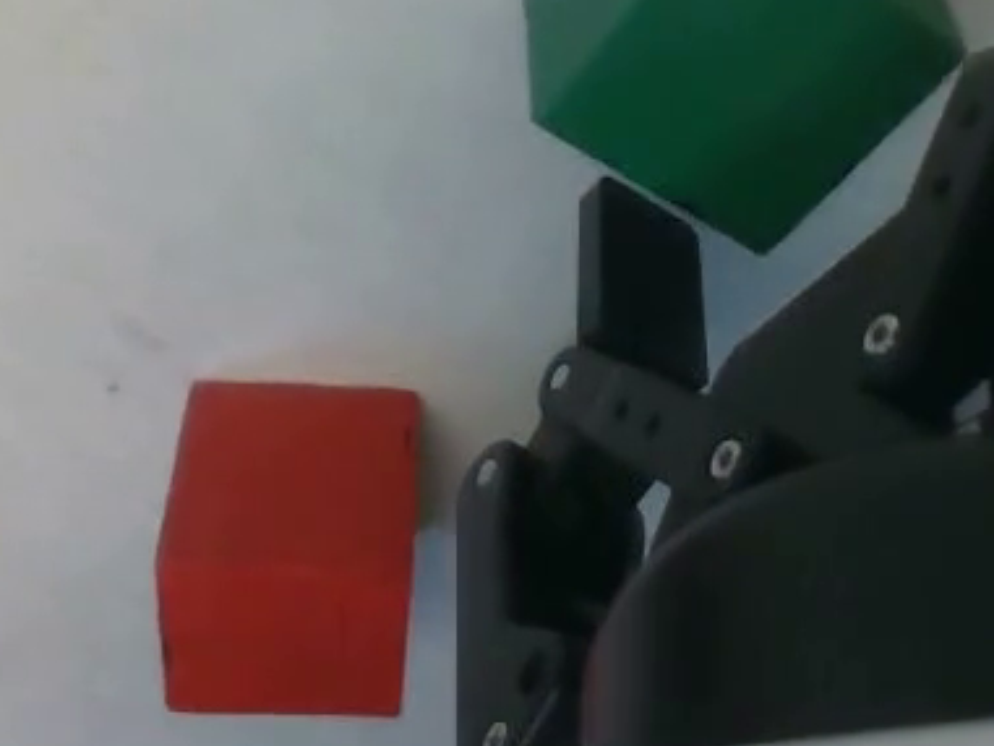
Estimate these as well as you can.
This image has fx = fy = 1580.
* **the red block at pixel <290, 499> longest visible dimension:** 7 centimetres
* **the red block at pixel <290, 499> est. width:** 5 centimetres
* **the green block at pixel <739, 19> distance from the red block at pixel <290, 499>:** 15 centimetres
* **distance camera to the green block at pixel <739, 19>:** 23 centimetres
